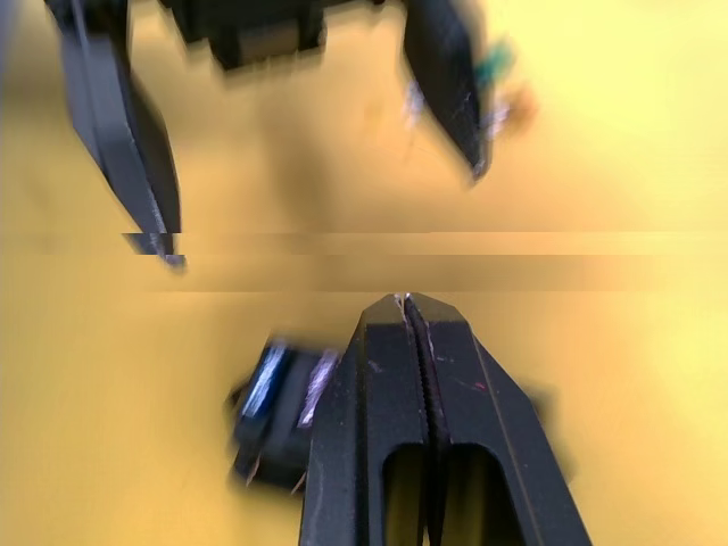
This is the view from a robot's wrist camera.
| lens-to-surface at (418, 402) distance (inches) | 2.5 |
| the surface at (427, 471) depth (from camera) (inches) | 2.4 |
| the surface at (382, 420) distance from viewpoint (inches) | 2.4 |
